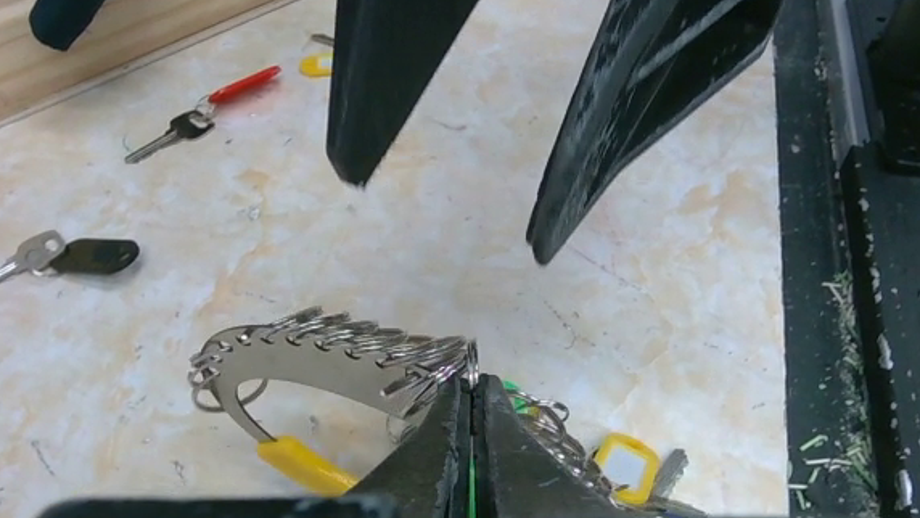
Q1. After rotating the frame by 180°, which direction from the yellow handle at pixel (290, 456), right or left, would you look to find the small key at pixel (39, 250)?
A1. right

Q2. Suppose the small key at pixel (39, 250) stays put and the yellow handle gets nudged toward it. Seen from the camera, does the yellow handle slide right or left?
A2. left

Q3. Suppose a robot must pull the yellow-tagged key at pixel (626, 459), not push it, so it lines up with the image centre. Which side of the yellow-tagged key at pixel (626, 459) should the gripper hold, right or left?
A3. left

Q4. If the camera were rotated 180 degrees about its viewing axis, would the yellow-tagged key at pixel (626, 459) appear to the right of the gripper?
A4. no

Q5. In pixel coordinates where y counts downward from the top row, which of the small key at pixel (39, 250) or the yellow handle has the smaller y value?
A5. the small key

